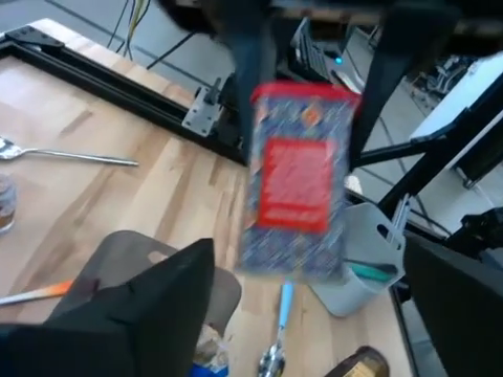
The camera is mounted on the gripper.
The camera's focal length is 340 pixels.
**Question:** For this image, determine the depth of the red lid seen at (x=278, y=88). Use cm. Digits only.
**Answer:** 14.1

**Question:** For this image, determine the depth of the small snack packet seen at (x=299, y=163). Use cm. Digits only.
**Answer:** 13.7

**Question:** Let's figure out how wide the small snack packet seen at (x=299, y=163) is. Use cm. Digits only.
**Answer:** 3.8

